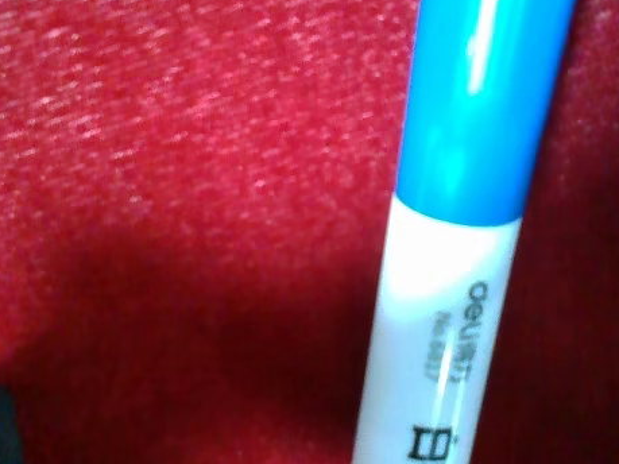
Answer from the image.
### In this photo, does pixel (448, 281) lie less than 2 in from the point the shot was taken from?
no

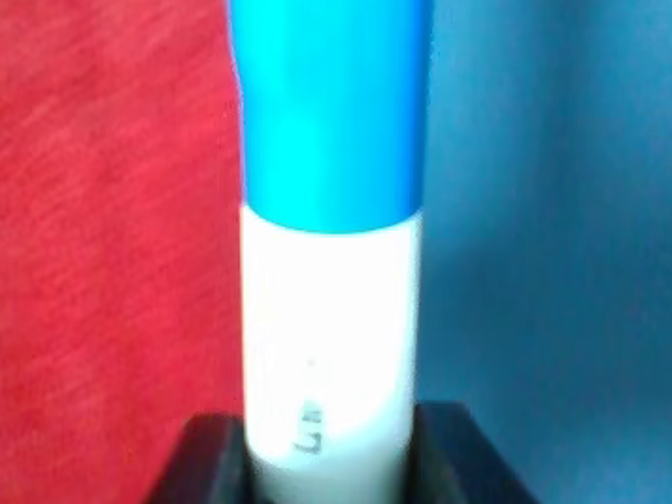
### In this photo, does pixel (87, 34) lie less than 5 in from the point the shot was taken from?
no

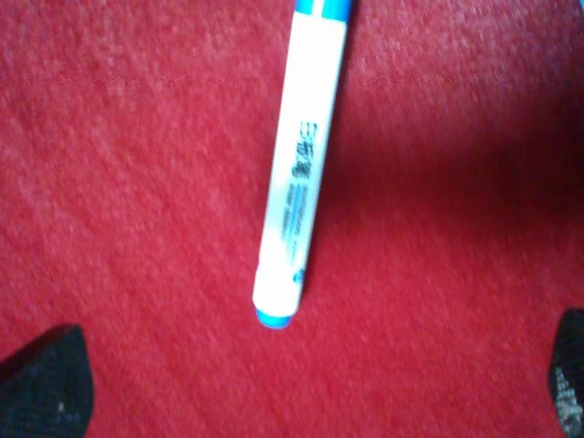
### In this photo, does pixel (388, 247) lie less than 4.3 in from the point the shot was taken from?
no

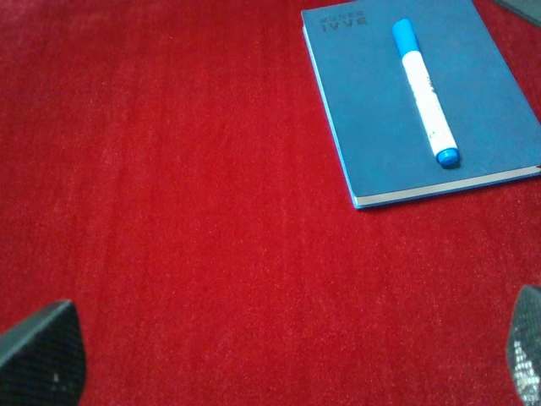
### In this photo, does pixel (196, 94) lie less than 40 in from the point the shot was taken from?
yes

